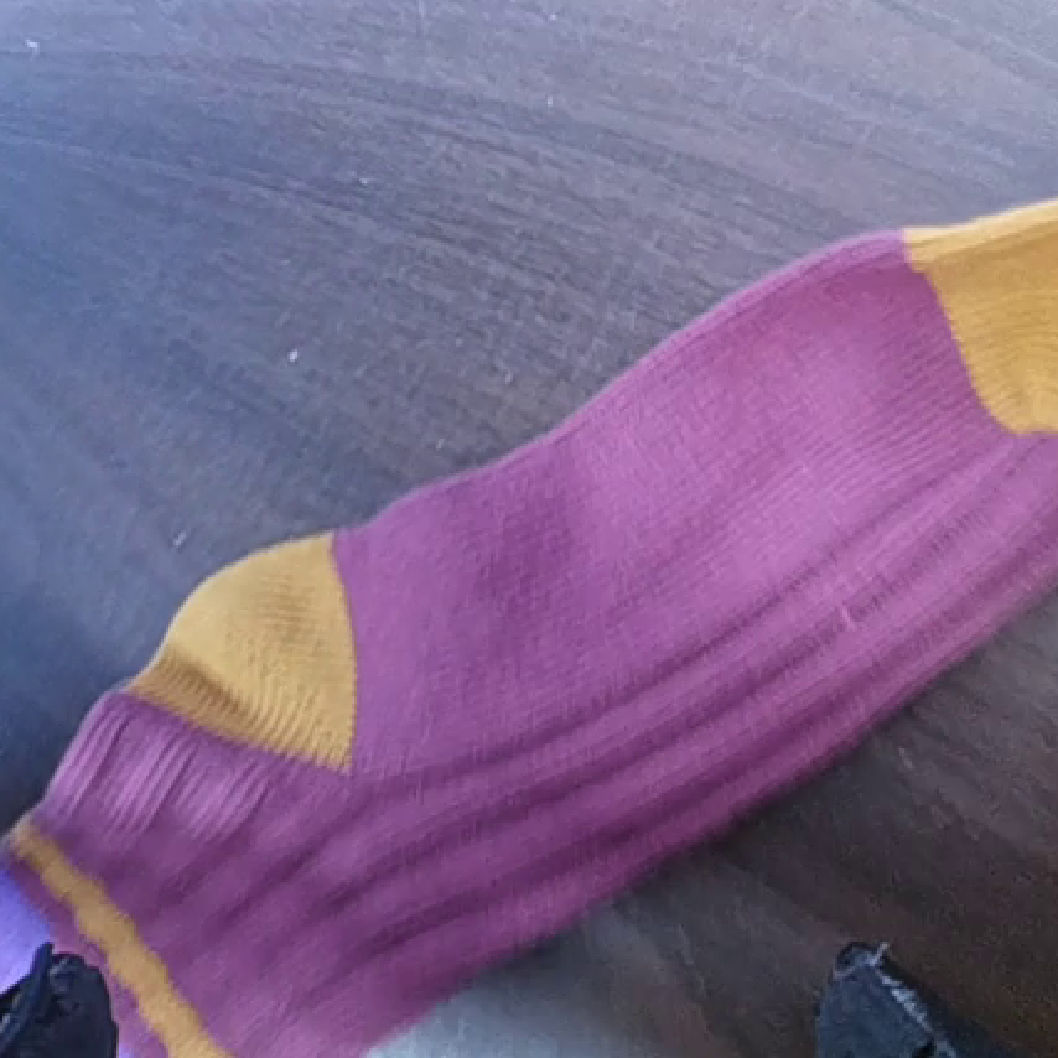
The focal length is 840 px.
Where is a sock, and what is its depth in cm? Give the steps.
Pixel: (427, 727)
Opposite edges: (424, 488), (670, 851)
Span in pixels = sqrt((670 - 424)**2 + (851 - 488)**2) = 439 px
Actual span ~ 7.2 cm
Depth = focal length * actual span / span in pixels = 840 * 7.2 / 439 = 13.8 cm
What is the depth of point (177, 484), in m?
0.17
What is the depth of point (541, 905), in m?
0.13
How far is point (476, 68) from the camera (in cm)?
17.3
